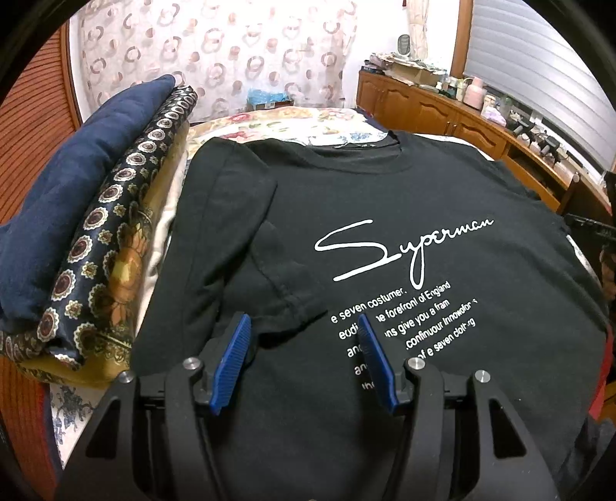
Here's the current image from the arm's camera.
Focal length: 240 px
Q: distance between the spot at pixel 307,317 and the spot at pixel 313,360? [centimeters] 2.4
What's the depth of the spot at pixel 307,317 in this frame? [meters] 0.125
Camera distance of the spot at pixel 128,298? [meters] 0.095
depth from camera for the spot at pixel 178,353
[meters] 0.093
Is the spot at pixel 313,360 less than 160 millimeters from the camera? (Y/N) Y
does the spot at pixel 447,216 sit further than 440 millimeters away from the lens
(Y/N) N
